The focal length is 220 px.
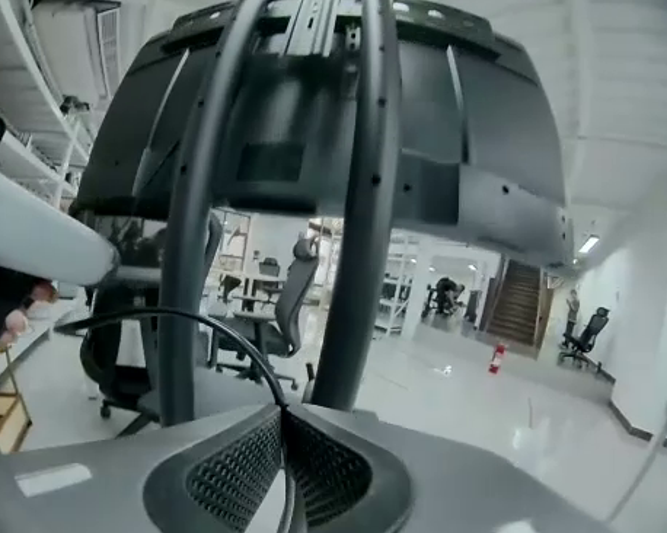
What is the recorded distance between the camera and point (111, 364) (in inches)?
16.92

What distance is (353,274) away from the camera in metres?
0.214

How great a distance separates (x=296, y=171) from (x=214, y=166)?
10.9cm

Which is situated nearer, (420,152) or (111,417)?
(420,152)

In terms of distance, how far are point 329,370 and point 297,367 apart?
1906 millimetres

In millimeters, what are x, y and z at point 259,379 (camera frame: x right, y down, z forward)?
(-475, 761, 1302)

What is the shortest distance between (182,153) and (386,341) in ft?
11.620

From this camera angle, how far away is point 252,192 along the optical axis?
292 millimetres

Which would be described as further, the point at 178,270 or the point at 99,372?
the point at 99,372

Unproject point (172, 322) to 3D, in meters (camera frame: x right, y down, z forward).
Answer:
(-0.184, 0.063, 0.205)

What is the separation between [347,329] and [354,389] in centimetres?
6.7

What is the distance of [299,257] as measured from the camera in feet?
4.990

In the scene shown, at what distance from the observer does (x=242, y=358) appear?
51.40 inches

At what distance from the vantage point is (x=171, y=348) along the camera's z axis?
0.667 ft

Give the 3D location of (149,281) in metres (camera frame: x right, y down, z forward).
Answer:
(-0.579, 0.036, 0.546)

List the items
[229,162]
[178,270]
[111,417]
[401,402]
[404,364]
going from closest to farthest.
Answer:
[178,270]
[229,162]
[111,417]
[401,402]
[404,364]

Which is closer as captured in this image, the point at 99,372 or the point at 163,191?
the point at 163,191

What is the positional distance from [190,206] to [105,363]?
0.713 metres

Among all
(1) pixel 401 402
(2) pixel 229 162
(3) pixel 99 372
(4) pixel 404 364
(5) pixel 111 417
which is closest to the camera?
(2) pixel 229 162

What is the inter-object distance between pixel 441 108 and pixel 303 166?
0.902 feet

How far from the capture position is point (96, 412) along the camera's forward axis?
0.578 meters

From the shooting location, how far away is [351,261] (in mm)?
216

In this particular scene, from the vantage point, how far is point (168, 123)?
336 mm
